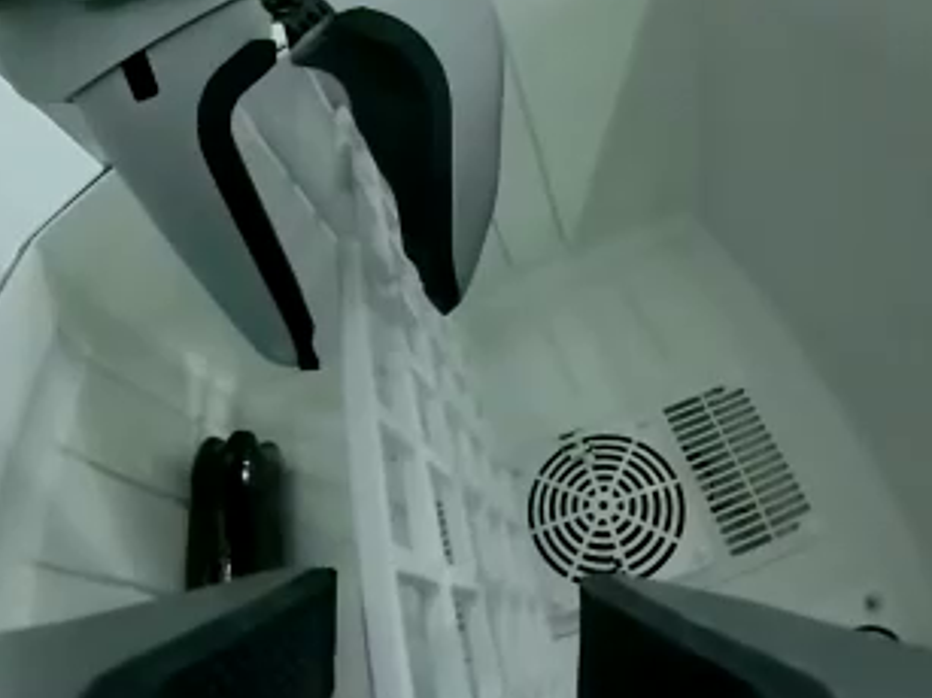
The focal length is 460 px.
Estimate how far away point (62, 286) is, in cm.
22.7
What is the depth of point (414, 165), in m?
0.127
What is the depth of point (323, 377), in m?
0.340
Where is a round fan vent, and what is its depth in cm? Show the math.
Pixel: (608, 502)
Edge pixels: (529, 506), (684, 506)
Size in the image = 684 − 529 = 155 px
Real size ≈ 7.9 cm
Depth = focal length × real size ÷ size in the image = 460 × 7.9 ÷ 155 = 23.4 cm
